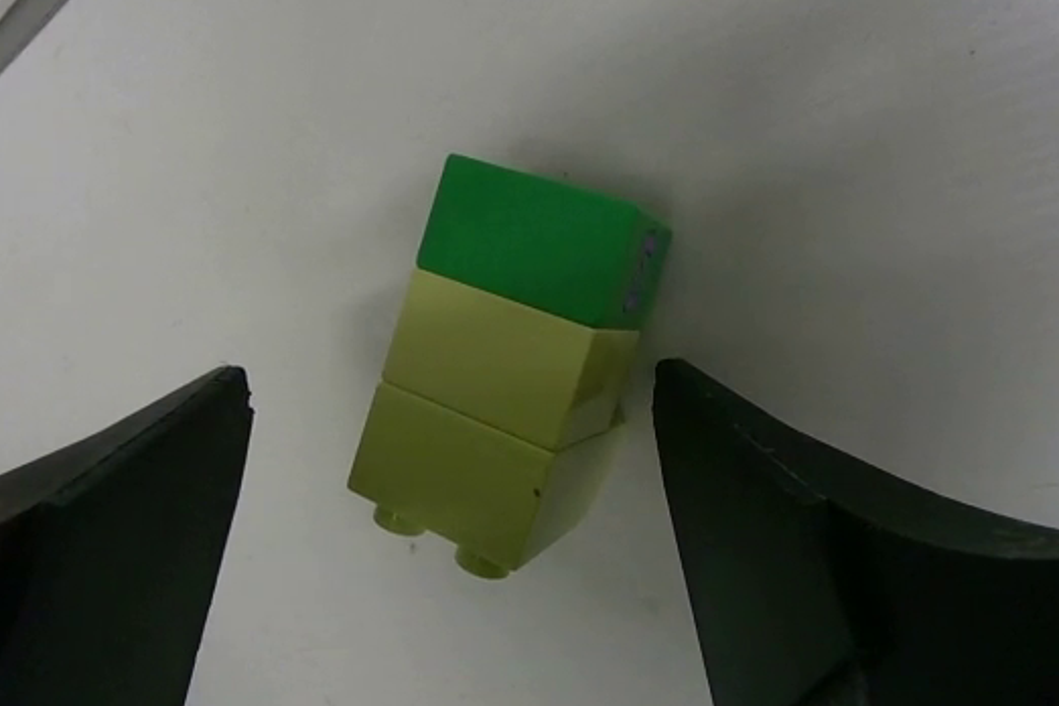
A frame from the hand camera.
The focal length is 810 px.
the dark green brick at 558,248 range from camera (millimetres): 120
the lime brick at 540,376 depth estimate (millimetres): 120
